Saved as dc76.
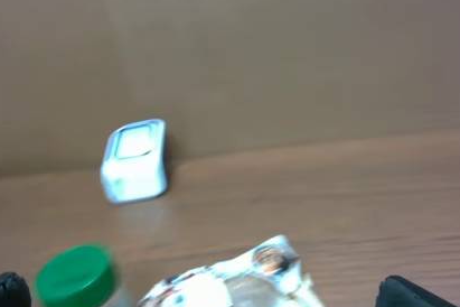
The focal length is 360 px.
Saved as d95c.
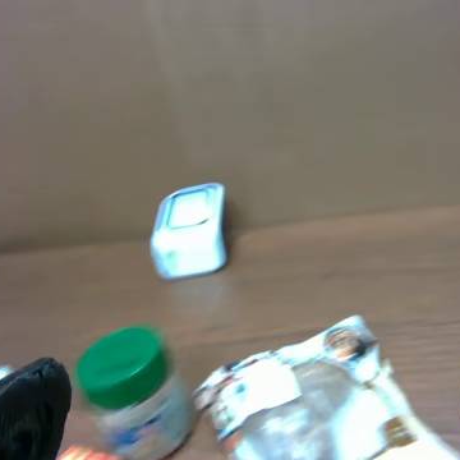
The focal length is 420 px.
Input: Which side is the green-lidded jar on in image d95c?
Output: Left.
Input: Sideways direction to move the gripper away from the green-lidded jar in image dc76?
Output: Right.
